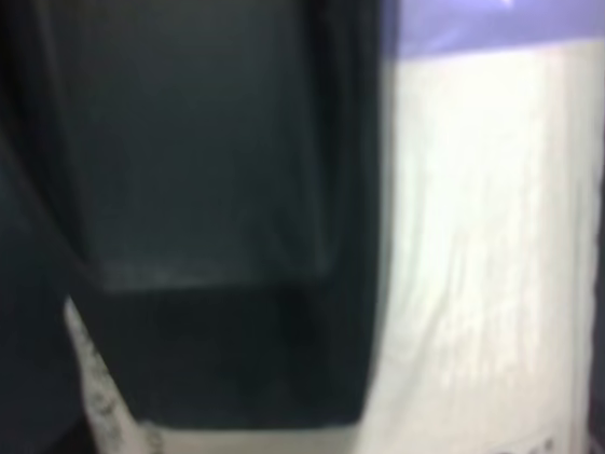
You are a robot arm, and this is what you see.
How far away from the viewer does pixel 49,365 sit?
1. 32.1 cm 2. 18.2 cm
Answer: 1.
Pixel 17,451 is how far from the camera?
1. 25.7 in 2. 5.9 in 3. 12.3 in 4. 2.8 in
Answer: 3.
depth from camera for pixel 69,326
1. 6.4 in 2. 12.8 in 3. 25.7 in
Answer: 2.
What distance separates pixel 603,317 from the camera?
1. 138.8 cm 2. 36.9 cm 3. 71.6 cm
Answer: 2.
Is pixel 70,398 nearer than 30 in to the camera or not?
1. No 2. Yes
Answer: 2.
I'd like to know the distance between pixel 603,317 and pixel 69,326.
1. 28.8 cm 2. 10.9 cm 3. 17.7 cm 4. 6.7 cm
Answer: 1.
